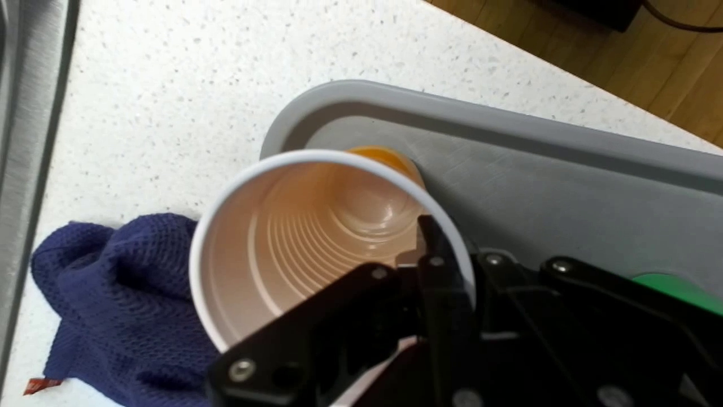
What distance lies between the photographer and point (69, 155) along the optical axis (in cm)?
27.9

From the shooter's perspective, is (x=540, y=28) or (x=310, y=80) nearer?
(x=310, y=80)

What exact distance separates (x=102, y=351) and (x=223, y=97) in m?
0.19

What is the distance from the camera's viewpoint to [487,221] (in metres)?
0.25

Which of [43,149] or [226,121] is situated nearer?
[226,121]

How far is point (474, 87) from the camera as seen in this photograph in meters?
0.23

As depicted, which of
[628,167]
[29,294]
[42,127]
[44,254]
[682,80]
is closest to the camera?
[628,167]

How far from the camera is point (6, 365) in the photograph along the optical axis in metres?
0.34

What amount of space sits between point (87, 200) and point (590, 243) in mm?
329

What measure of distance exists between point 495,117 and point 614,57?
96.6 cm

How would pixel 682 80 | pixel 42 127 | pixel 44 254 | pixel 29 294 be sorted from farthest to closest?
pixel 682 80 → pixel 29 294 → pixel 42 127 → pixel 44 254

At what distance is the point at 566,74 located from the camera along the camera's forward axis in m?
0.22

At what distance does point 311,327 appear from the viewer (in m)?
0.10

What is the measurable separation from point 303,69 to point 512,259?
0.17m

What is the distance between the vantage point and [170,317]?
0.704 ft

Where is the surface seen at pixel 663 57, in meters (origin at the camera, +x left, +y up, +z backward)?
(-0.693, 0.329, -0.959)

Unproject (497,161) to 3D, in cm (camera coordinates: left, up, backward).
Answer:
(-7.6, 2.1, -23.6)

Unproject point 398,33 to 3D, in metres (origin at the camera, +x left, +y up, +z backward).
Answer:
(-0.018, 0.091, -0.227)

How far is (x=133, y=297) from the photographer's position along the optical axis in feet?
0.66

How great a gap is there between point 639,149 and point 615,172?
0.02m

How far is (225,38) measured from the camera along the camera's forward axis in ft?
0.79

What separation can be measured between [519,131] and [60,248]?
279 millimetres

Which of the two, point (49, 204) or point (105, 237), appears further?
point (49, 204)
